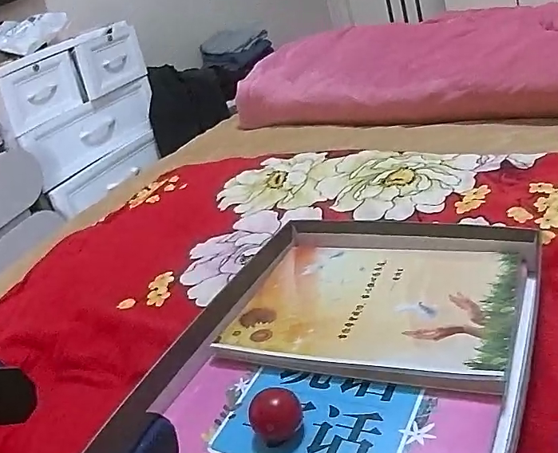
In this photo, does point (300, 21) lie less than 6900 mm from the point the shot was taken from?
Yes.
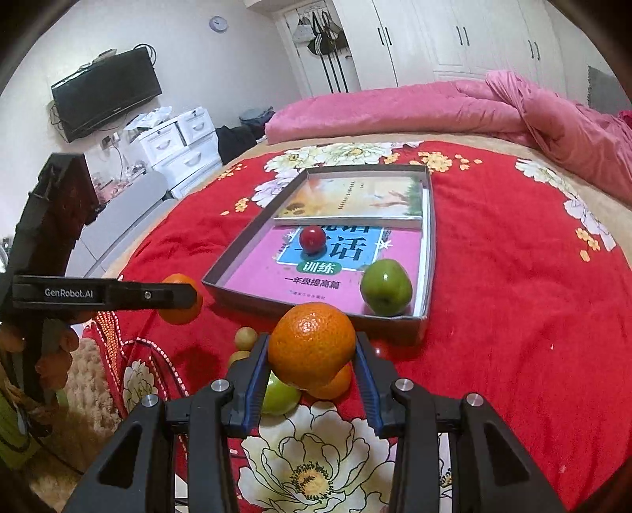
In this photo, does point (196, 252) lie less than 190 mm from the point the shot was taken from?
No.
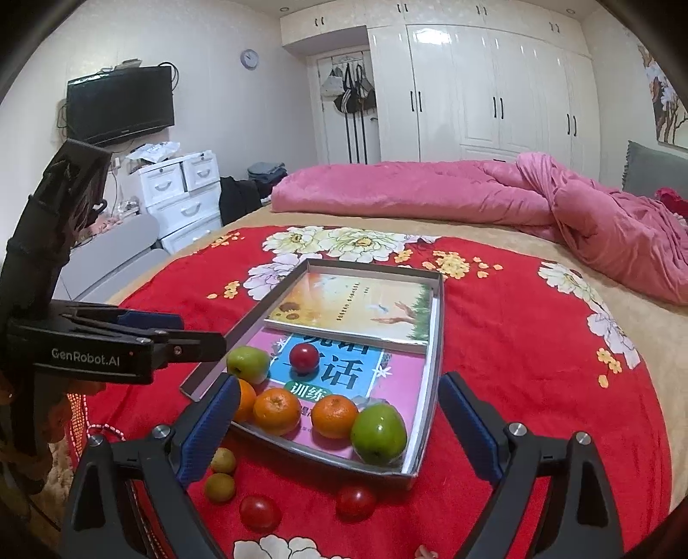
In this photo, does point (188, 155) lie less than 500 mm from the point the shot was taken from?
No.
